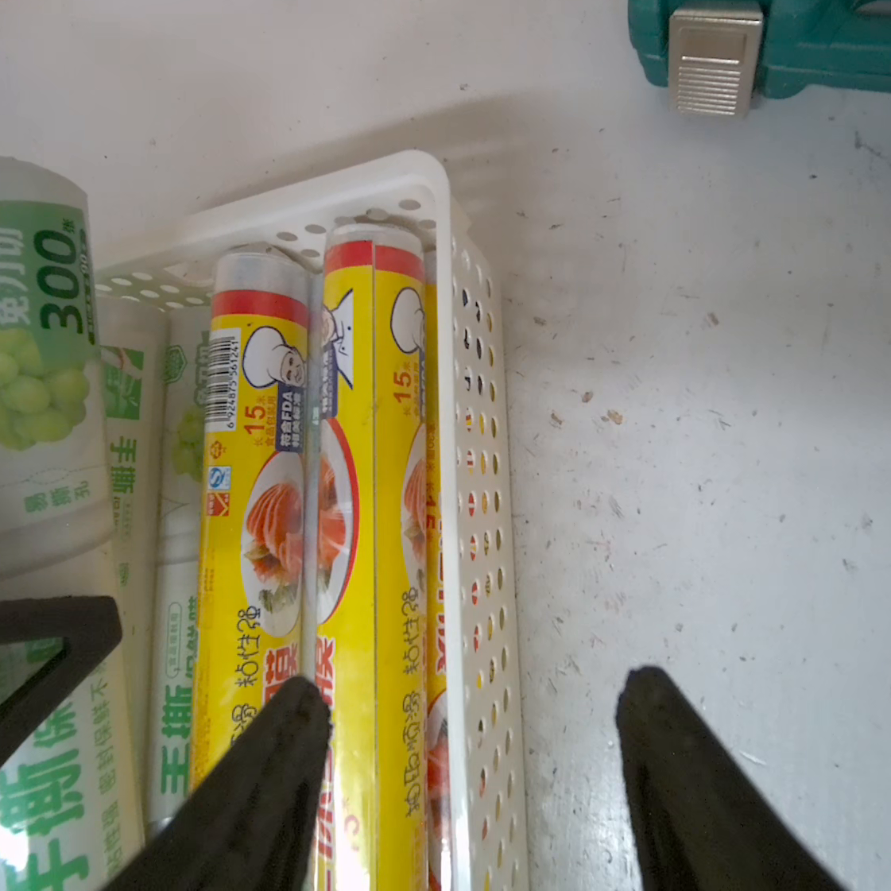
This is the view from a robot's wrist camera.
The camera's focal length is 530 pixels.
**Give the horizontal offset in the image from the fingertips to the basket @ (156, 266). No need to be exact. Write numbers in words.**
six inches to the left

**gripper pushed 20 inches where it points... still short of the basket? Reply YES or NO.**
NO

